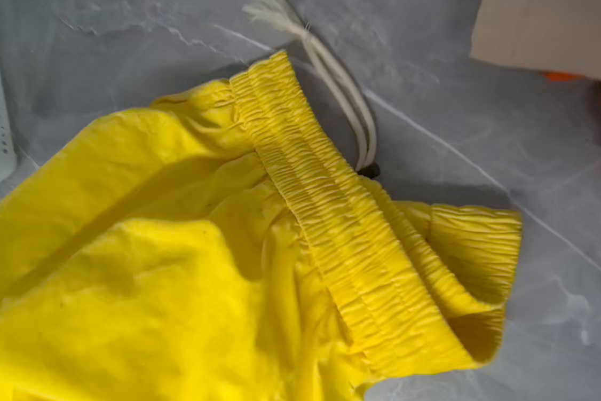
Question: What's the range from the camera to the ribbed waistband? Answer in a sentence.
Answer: Seen from the camera, the ribbed waistband lies at a depth of 0.188 metres.

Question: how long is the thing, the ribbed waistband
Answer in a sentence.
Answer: In real life, the ribbed waistband is about 0.214 metres long.

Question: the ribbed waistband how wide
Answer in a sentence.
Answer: From the image, the width of the ribbed waistband is estimated at 0.043 metres.

